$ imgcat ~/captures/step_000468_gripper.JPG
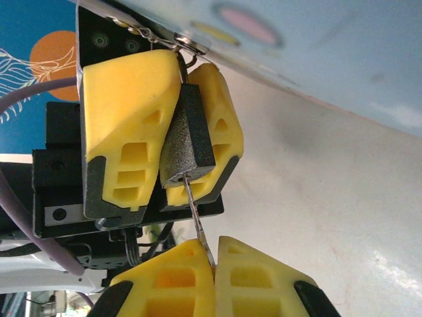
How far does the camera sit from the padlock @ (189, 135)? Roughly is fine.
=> It's 8 cm away.
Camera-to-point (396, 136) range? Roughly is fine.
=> 11 cm, roughly.
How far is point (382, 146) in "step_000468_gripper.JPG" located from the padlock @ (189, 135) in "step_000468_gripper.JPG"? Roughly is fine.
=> I get 10 cm.
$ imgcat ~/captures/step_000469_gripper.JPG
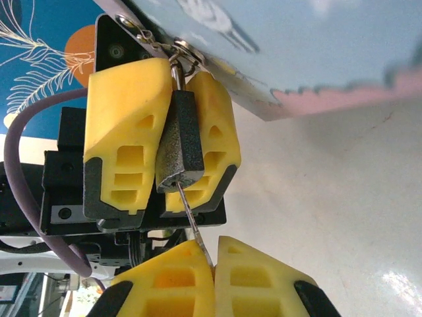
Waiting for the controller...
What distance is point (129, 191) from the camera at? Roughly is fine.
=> 11 cm.
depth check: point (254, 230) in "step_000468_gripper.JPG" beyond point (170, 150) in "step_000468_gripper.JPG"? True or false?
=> true
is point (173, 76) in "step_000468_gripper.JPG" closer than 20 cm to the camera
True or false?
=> true
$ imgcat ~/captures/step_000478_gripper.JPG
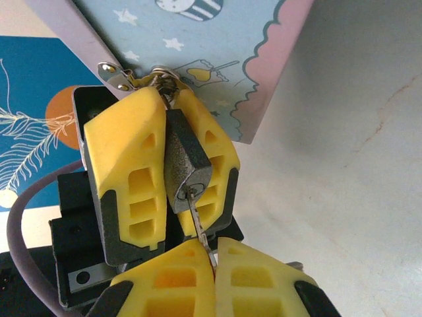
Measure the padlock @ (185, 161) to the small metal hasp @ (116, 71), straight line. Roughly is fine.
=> The distance is about 5 cm.
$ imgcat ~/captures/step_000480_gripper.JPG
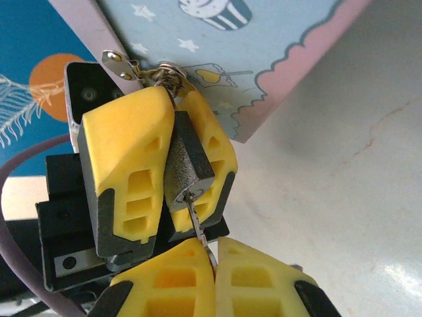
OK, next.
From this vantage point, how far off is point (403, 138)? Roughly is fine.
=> 12 cm.
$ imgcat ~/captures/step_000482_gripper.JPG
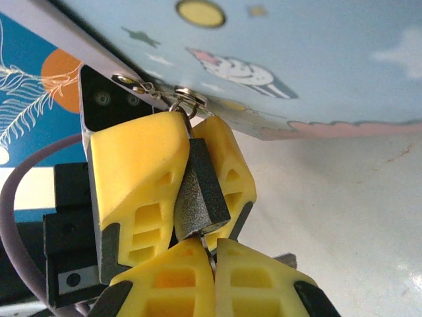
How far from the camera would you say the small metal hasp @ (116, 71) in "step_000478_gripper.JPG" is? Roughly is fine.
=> About 10 cm from the camera.
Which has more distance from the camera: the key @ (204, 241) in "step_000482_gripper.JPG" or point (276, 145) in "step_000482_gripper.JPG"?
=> That's point (276, 145) in "step_000482_gripper.JPG".
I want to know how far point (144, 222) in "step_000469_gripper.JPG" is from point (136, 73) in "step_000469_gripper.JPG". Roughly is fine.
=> It comes to 8 cm.
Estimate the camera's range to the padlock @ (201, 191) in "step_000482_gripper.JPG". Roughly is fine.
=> It's 7 cm away.
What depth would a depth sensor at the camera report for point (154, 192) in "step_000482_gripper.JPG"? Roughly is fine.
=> It's 8 cm away.
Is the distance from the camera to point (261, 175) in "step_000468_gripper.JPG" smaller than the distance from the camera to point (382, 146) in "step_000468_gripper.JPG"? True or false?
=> false
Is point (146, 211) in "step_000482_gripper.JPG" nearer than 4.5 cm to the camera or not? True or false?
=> false
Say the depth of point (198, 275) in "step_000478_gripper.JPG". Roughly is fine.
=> The camera is 7 cm from point (198, 275) in "step_000478_gripper.JPG".
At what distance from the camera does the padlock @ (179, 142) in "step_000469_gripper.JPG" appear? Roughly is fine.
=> Estimated at 8 cm.
